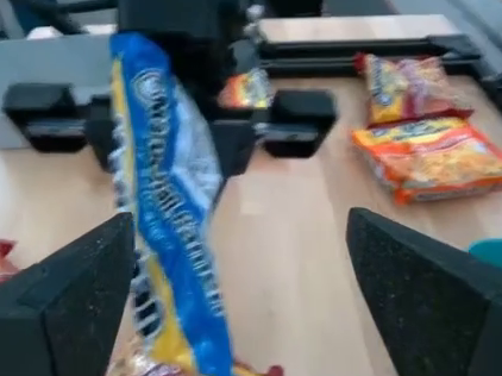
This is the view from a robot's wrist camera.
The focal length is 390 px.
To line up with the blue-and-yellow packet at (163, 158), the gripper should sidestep left.
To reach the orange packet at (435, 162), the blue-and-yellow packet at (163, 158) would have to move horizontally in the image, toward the right.
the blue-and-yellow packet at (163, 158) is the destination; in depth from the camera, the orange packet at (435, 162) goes closer
